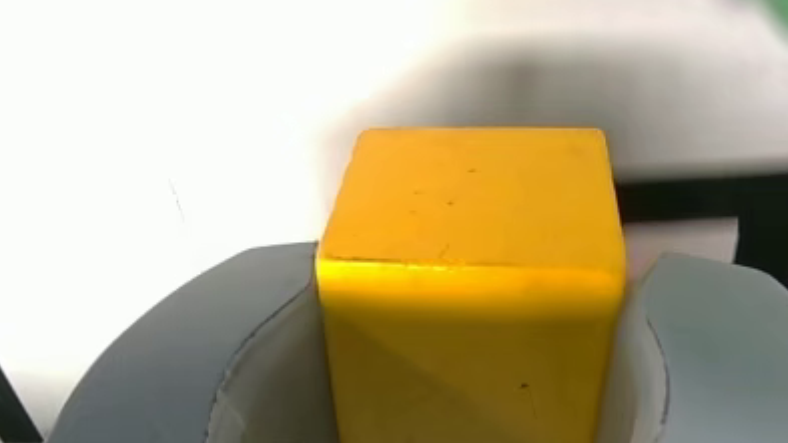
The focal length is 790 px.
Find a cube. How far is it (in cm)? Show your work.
Location: (476, 293)
Opposite edges: (321, 303), (622, 303)
Size in pixels = 622 - 321 = 301 px
True size ~ 4.0 cm
Depth = focal length * true size / size in pixels = 790 * 4.0 / 301 = 10.5 cm
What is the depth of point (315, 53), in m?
0.20
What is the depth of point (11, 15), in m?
0.20
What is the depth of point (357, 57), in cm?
19.8
